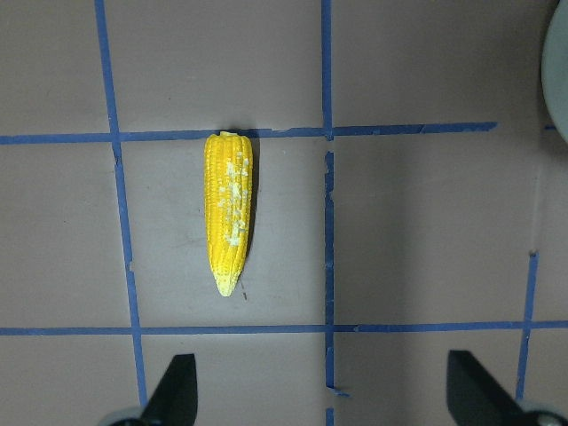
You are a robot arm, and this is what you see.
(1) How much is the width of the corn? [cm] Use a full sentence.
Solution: A grasp on the corn requires a jaw opening of about 5.0 cm.
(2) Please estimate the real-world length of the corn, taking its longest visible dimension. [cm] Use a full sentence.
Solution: At full length, the corn measures close to 18.5 cm.
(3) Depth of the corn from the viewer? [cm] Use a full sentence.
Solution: The depth of the corn is 43.8 cm.
